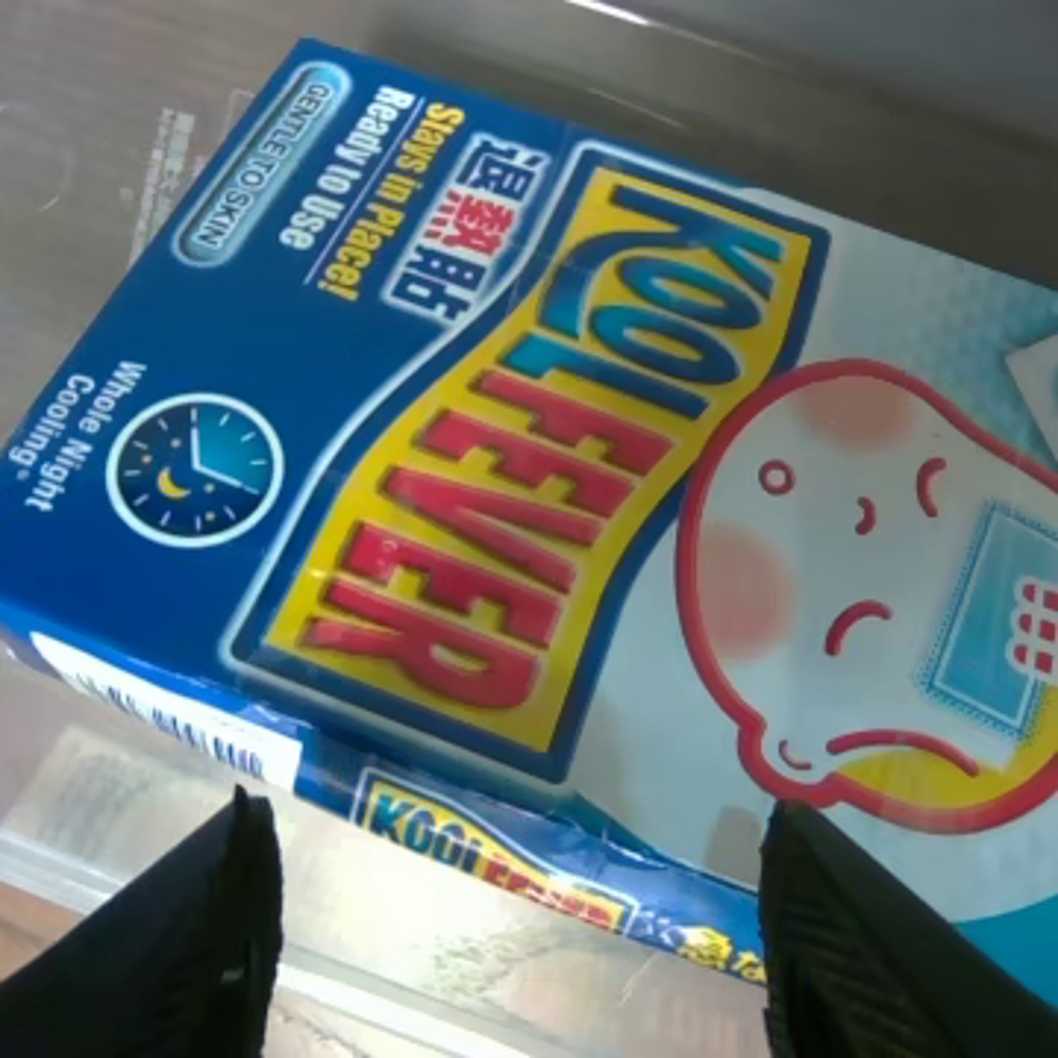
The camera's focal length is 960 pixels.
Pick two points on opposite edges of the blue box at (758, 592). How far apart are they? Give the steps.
True span ≈ 11.0 cm
Opposite edges: (637, 940), (883, 235)
Span in pixels = √((883 − 637)² + (940 − 235)²) = 747 px
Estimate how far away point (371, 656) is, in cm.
11.7
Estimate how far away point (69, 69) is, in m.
0.178
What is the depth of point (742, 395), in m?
0.137
